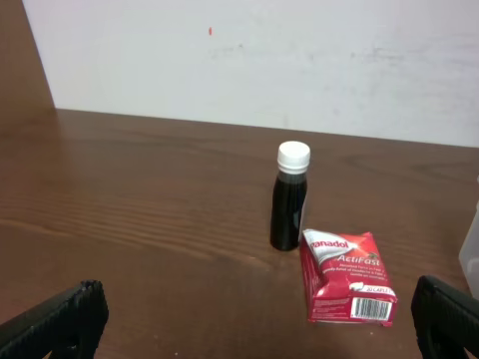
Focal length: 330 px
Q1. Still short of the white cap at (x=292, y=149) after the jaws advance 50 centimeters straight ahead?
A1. No.

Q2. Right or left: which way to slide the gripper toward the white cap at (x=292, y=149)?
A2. Right.

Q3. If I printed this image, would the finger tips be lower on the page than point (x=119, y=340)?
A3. No.

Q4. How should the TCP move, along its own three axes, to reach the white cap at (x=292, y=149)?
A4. 3.8 centimeters right, then 3.4 centimeters down, then 21.4 centimeters forward.

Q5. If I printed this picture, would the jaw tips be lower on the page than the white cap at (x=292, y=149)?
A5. Yes.

